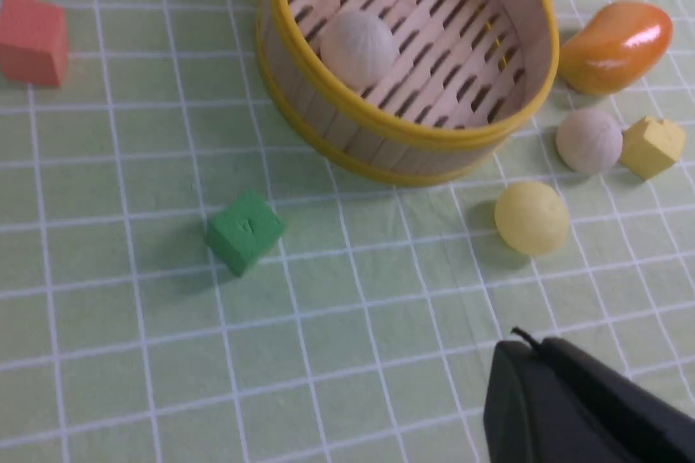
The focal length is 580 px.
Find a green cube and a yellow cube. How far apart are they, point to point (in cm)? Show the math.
Green cube: at (246, 229), depth ~ 35.3 cm
Yellow cube: at (652, 137), depth ~ 47.8 cm
Gap across the image ~ 32.9 cm
Depth gap = 47.8 - 35.3 = 12.5 cm
Total distance = sqrt(gap across the image**2 + depth gap**2) = sqrt(32.9**2 + 12.5**2) = 35.2 cm
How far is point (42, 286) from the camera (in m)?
0.343
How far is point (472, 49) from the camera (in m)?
0.468
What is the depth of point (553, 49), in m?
0.439
